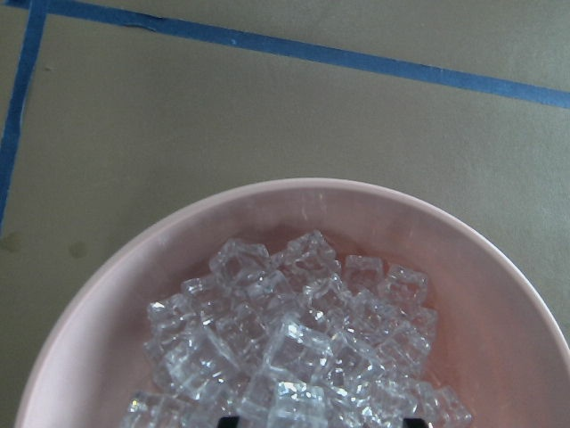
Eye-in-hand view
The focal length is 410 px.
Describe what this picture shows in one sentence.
A pink bowl holding a pile of clear, ice-like cubes sits on a brownish-grey surface marked with strips of blue tape.
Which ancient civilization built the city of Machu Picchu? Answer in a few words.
The Inca civilization
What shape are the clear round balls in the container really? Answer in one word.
Cubes
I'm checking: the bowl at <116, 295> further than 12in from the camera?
No
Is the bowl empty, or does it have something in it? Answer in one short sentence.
The bowl has a pile of clear pieces in it.
